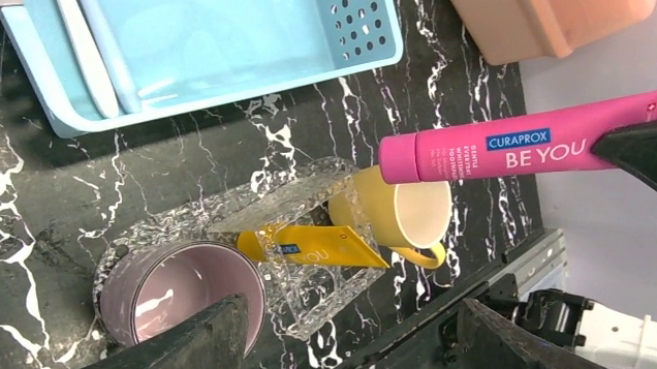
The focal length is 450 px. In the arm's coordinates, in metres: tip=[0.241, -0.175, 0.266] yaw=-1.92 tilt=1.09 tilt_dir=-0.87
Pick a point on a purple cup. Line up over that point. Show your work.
Purple cup: at (169, 279)
Spot straight below the gripper: (120, 277)
Gap right in the picture ≈ 0.030 m
Gap up in the picture ≈ -0.002 m
Picture right, in the arm's axes = (cos(yaw), sin(yaw)) = (cos(-1.92), sin(-1.92)) = (-0.342, -0.940)
Picture up, in the arm's axes = (-sin(yaw), cos(yaw)) = (0.940, -0.342)
Move = gap right × picture right + gap up × picture up = 0.030 × (-0.342, -0.940) + (-0.002) × (0.940, -0.342) = (-0.012, -0.028) m
New position = tip + move = (0.241, -0.175) + (-0.012, -0.028) = (0.229, -0.203) m
Distance to move = √((-0.012)² + (-0.028)²) = 0.030 m
Lined up already (within 0.02 m)? 0.030 ≥ 0.02, so no
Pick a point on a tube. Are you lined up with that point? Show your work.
Tube: at (534, 144)
Spot straight below the gripper: (120, 277)
Gap right in the picture ≈ 0.126 m
Gap up in the picture ≈ 0.076 m
Picture right, in the arm's axes = (cos(yaw), sin(yaw)) = (cos(-1.92), sin(-1.92)) = (-0.342, -0.940)
Picture up, in the arm's axes = (-sin(yaw), cos(yaw)) = (0.940, -0.342)
Move = gap right × picture right + gap up × picture up = 0.126 × (-0.342, -0.940) + 0.076 × (0.940, -0.342) = (0.028, -0.144) m
New position = tip + move = (0.241, -0.175) + (0.028, -0.144) = (0.269, -0.319) m
Distance to move = √(0.028² + (-0.144)²) = 0.147 m
Lined up (within 0.02 m)? 0.147 ≥ 0.02, so no
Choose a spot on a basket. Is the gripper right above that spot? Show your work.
Basket: at (215, 52)
Spot straight below the gripper: (120, 277)
Gap right in the picture ≈ 0.070 m
Gap up in the picture ≈ 0.187 m
Picture right, in the arm's axes = (cos(yaw), sin(yaw)) = (cos(-1.92), sin(-1.92)) = (-0.342, -0.940)
Picture up, in the arm's axes = (-sin(yaw), cos(yaw)) = (0.940, -0.342)
Move = gap right × picture right + gap up × picture up = 0.070 × (-0.342, -0.940) + 0.187 × (0.940, -0.342) = (0.152, -0.130) m
New position = tip + move = (0.241, -0.175) + (0.152, -0.130) = (0.393, -0.305) m
Distance to move = √(0.152² + (-0.130)²) = 0.200 m
Lined up (within 0.02 m)? 0.200 ≥ 0.02, so no
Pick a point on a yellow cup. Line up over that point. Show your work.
Yellow cup: at (406, 209)
Spot straight below the gripper: (120, 277)
Gap right in the picture ≈ 0.216 m
Gap up in the picture ≈ 0.059 m
Picture right, in the arm's axes = (cos(yaw), sin(yaw)) = (cos(-1.92), sin(-1.92)) = (-0.342, -0.940)
Picture up, in the arm's axes = (-sin(yaw), cos(yaw)) = (0.940, -0.342)
Move = gap right × picture right + gap up × picture up = 0.216 × (-0.342, -0.940) + 0.059 × (0.940, -0.342) = (-0.018, -0.223) m
New position = tip + move = (0.241, -0.175) + (-0.018, -0.223) = (0.223, -0.398) m
Distance to move = √((-0.018)² + (-0.223)²) = 0.224 m
Lined up already (within 0.02 m)? 0.224 ≥ 0.02, so no
